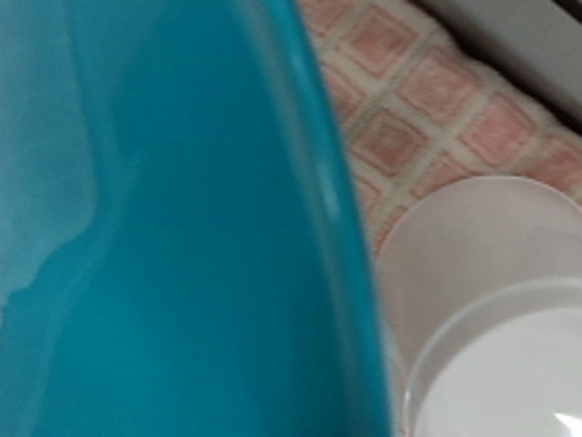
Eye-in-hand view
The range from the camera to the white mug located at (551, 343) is 0.18 m.
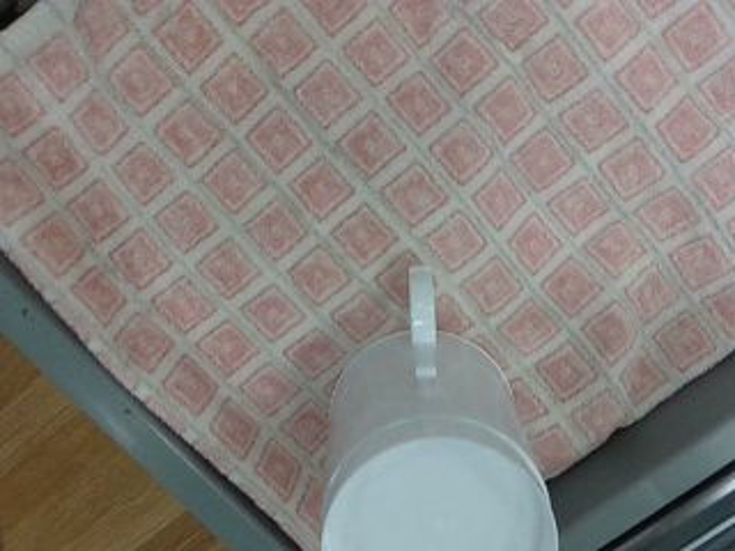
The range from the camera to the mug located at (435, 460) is 0.19 m.
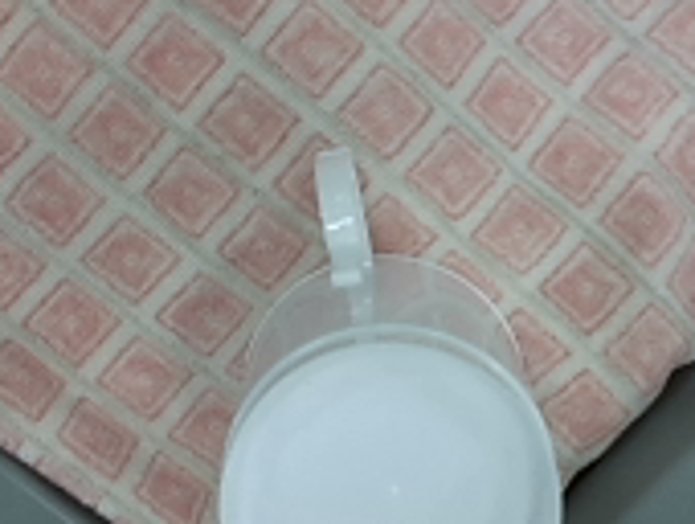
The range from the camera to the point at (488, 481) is 0.24 m.
